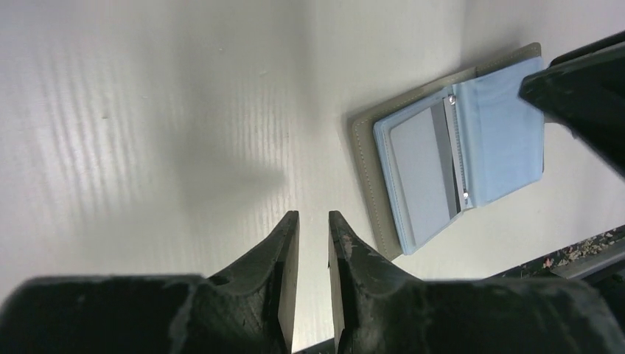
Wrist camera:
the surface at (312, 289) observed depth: 20.2 centimetres
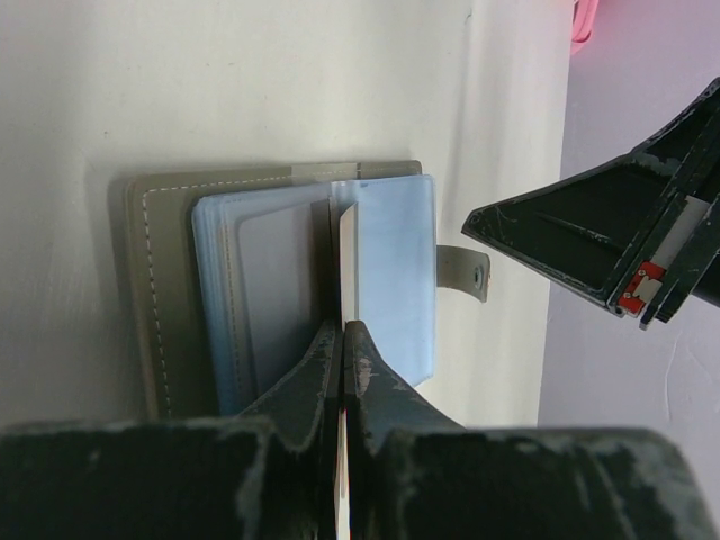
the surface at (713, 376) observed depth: 55.4 centimetres
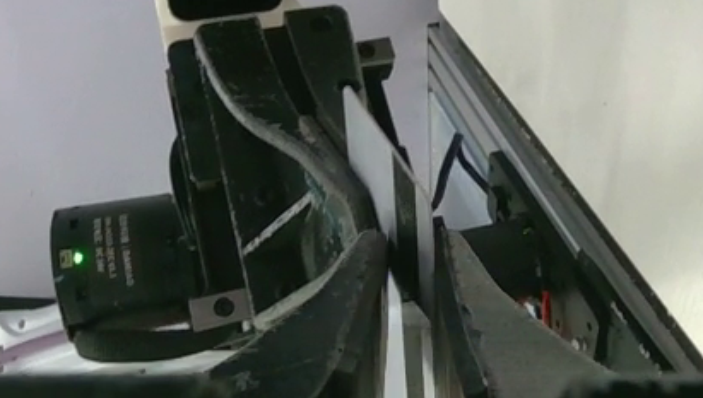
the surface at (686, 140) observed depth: 33.6 centimetres
